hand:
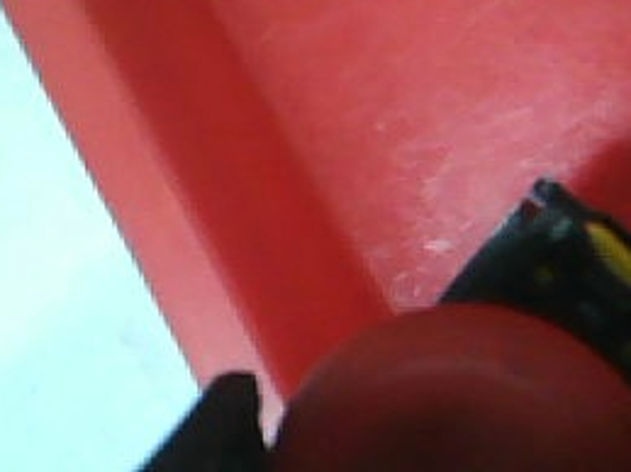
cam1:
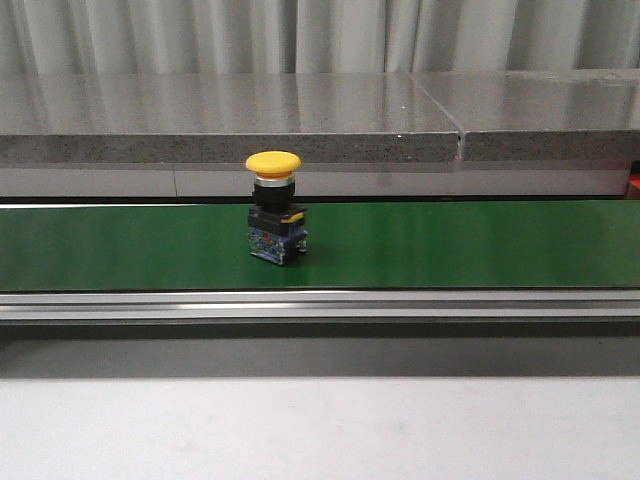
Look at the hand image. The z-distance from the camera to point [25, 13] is 20.9 centimeters.
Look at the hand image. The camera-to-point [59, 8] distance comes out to 20.7 centimeters.
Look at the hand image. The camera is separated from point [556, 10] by 20.6 centimeters.
